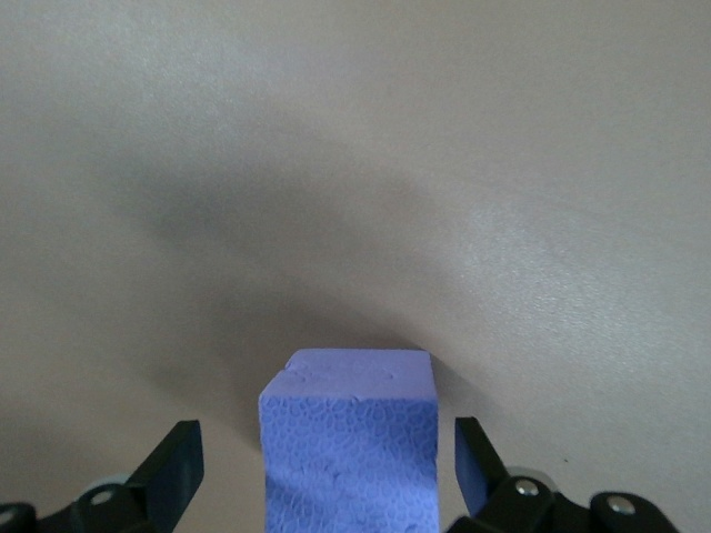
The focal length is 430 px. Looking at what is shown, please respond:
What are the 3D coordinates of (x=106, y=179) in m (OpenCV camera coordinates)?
(-0.116, -0.041, 0.196)

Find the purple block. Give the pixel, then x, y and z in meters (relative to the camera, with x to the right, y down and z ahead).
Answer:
(347, 445), at (-0.003, 0.055, 0.133)

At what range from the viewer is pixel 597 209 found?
0.573 ft

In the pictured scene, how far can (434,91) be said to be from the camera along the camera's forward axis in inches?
6.96

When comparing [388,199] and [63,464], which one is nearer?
[388,199]

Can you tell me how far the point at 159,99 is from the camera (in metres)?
0.189

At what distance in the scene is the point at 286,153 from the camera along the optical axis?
0.186 meters

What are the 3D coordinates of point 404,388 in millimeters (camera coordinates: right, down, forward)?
(15, 39, 141)

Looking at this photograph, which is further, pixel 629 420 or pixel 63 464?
pixel 63 464

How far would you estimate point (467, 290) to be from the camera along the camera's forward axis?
0.601 ft

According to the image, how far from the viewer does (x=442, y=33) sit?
17.4 cm

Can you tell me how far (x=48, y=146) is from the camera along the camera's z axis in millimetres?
197

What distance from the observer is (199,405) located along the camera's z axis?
0.658 ft

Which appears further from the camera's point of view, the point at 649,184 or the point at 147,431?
the point at 147,431

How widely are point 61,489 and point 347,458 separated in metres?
0.173

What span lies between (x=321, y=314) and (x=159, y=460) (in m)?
0.088

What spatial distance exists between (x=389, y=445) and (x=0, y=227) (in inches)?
8.16

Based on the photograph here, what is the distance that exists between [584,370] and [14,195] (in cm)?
27.0
